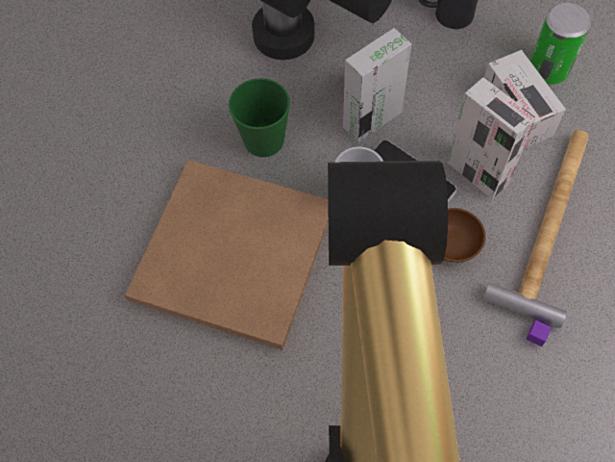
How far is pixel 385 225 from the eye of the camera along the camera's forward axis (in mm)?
547

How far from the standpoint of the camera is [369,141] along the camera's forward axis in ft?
4.021

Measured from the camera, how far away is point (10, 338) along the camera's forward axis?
1097 mm

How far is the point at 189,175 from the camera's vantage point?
3.876ft

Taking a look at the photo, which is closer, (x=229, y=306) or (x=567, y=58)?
(x=229, y=306)

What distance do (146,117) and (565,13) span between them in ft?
2.170

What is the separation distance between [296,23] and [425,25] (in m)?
0.225

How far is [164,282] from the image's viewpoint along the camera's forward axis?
3.627 feet

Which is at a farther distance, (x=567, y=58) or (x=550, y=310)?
(x=567, y=58)

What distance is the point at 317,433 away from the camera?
102.9cm

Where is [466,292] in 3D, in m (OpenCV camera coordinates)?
(0.224, 0.086, 1.112)

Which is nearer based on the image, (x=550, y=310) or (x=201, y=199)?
(x=550, y=310)

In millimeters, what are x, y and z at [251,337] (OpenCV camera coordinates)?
(-77, 145, 1075)

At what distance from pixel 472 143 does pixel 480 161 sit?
3.1 centimetres

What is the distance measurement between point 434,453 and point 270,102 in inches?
30.06

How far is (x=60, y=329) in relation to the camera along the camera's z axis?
110.1 centimetres

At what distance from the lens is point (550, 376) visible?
1.056m

